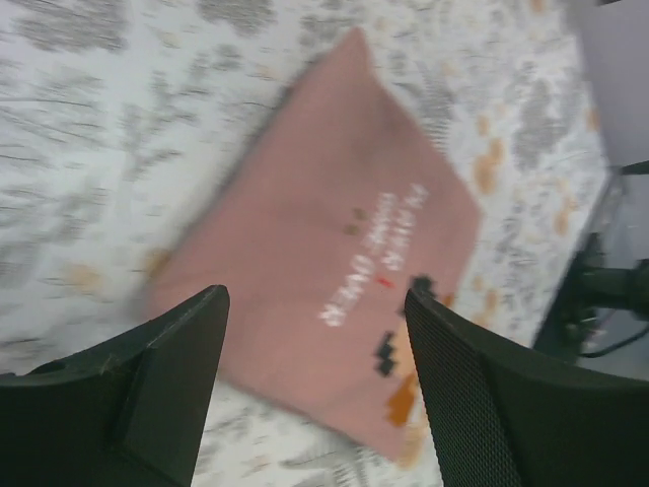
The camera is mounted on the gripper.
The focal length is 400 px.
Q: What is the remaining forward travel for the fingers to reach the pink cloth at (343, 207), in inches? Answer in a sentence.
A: The remaining forward travel before the fingers are even with the pink cloth at (343, 207) is 4.6 in.
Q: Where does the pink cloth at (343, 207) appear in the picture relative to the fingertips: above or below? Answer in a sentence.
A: The pink cloth at (343, 207) appears above the fingertips in the picture.
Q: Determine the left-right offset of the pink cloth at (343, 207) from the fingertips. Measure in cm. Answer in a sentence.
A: The horizontal offset in the image from the tool tip to the pink cloth at (343, 207) is 1.9 cm right.
